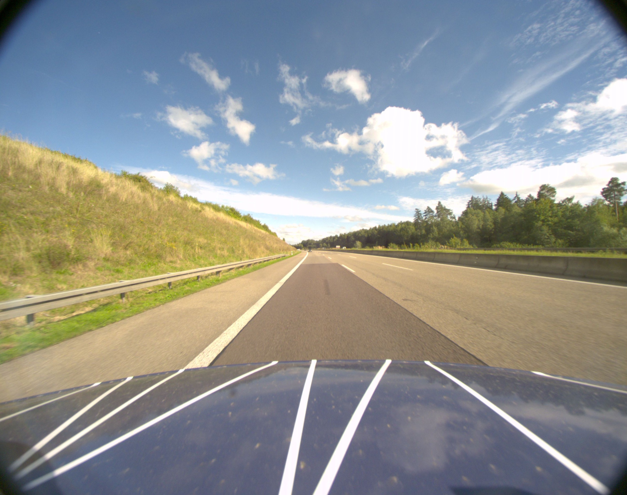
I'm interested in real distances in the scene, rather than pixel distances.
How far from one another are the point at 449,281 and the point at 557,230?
71.5 meters

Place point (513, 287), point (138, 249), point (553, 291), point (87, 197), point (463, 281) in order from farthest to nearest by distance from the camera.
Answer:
point (87, 197) → point (138, 249) → point (463, 281) → point (513, 287) → point (553, 291)

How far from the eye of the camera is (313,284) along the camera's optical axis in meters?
10.1

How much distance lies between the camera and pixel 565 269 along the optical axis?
31.3 ft

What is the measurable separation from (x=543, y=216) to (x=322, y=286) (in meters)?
77.2

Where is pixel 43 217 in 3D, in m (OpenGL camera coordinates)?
(-11.80, 1.42, -9.59)

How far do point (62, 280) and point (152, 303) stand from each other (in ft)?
10.6

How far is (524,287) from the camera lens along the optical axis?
7793 mm

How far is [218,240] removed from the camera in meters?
25.0

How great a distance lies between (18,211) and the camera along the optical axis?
29.2 ft

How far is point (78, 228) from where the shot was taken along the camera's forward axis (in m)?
10.4

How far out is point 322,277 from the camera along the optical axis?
12360mm

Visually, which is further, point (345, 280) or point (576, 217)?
point (576, 217)

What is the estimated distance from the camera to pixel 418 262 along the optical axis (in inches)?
782

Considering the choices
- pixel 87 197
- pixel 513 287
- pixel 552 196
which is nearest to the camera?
pixel 513 287

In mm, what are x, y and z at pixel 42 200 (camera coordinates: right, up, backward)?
(-13297, 2428, -10766)

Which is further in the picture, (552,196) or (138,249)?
(552,196)

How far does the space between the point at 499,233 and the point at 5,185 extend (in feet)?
320

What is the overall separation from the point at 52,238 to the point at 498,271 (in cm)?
2107

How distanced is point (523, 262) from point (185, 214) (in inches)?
1196

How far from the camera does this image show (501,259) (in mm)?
12832

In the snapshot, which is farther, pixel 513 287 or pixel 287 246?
pixel 287 246

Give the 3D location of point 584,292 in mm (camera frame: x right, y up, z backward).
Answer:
(8388, -1307, -6854)
